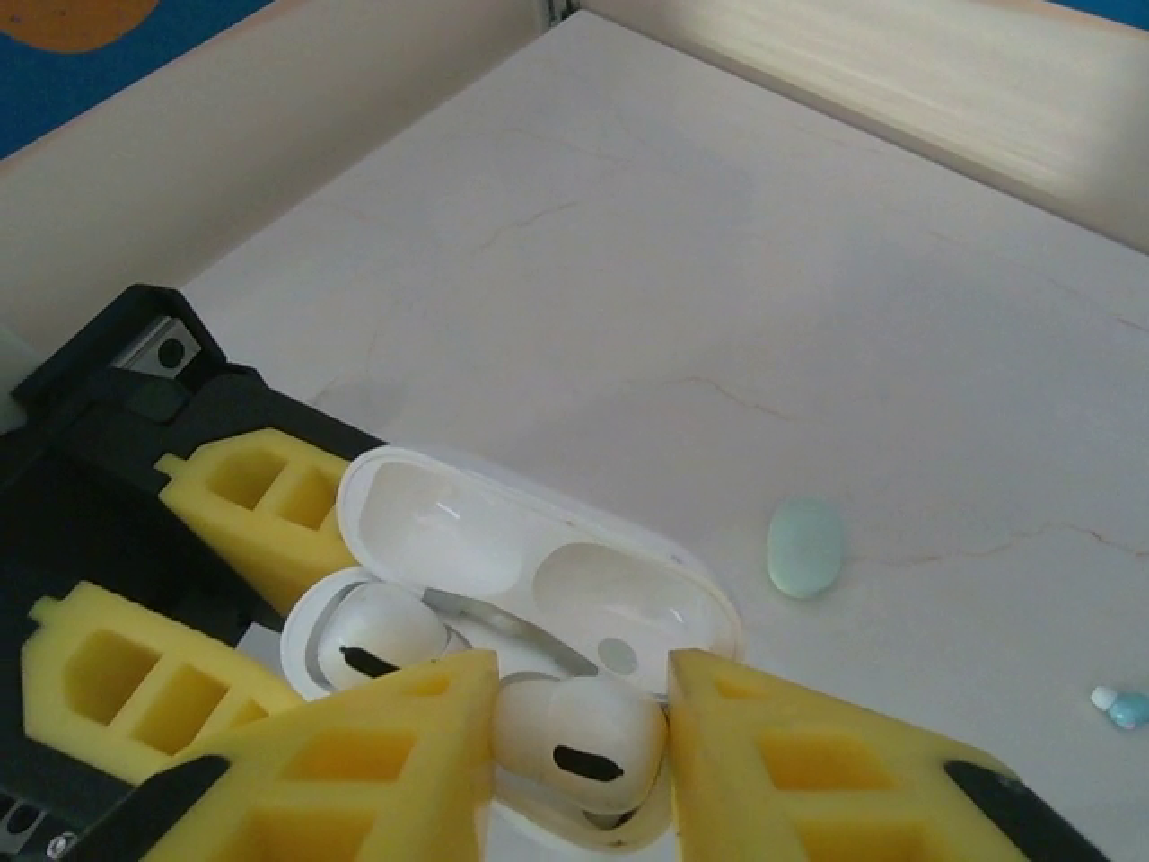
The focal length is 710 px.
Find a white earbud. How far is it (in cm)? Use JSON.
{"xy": [577, 753], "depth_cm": 8.0}
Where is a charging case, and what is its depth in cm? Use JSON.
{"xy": [521, 539], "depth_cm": 9.8}
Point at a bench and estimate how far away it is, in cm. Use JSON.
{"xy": [754, 270], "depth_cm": 55.0}
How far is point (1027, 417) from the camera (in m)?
0.460
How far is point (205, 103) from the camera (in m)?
0.598
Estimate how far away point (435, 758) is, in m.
0.064
